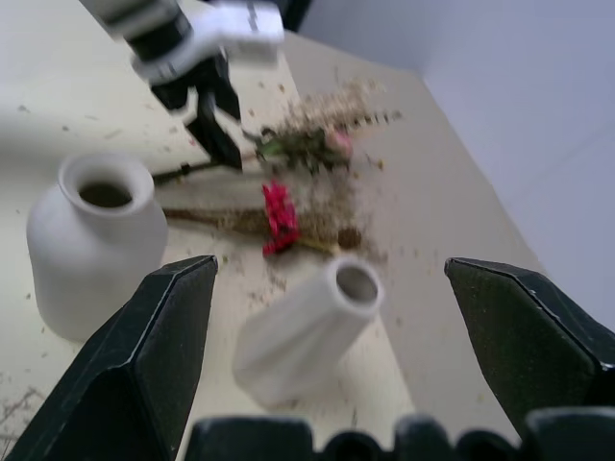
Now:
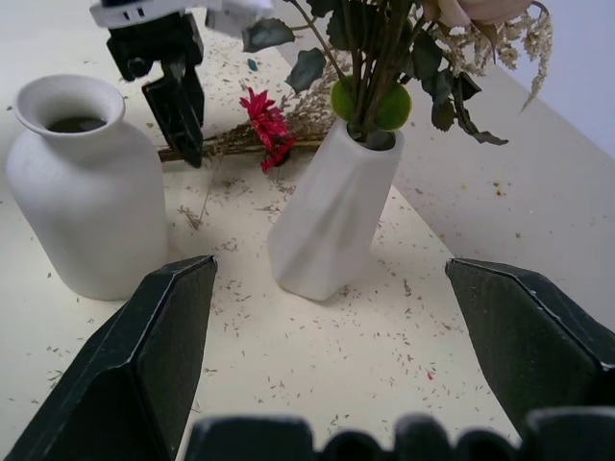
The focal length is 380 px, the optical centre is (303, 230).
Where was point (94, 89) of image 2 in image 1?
[134, 168]
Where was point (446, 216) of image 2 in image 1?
[417, 353]
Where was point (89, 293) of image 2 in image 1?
[57, 329]
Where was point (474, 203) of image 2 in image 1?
[448, 347]
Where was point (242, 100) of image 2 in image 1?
[263, 187]
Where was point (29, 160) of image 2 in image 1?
[53, 213]
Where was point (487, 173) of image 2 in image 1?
hidden
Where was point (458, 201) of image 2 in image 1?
[434, 341]
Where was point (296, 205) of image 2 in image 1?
[275, 313]
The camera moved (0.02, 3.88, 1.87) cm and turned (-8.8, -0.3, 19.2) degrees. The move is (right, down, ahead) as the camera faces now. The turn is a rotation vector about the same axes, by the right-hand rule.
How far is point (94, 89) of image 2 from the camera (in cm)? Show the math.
Same point in image 1: (134, 168)
Lens distortion: small
Corrected for the turn = (134, 168) rotated by (8.8, 0.3, -19.2) degrees = (111, 169)
Parallax in y = 169 − 89 = 80 px
Pixels from centre = 169 − 230 = -61 px
Depth = (focal length × move down − pixels from centre × move ahead) / parallax = (380 × 3.88 − (-61) × 1.87) / 80 = (1474.4 − (-114.07)) / 80 = 1588.47 / 80 = 19.9 cm
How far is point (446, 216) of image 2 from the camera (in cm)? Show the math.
Same point in image 1: (417, 353)
Lens distortion: small
Corrected for the turn = (417, 353) rotated by (8.8, 0.3, -19.2) degrees = (440, 250)
Parallax in y = 250 − 216 = 34 px
Pixels from centre = 250 − 230 = 20 px
Depth = (focal length × move down − pixels from centre × move ahead) / parallax = (380 × 3.88 − 20 × 1.87) / 34 = (1474.4 − 37.4) / 34 = 1437 / 34 = 42.3 cm
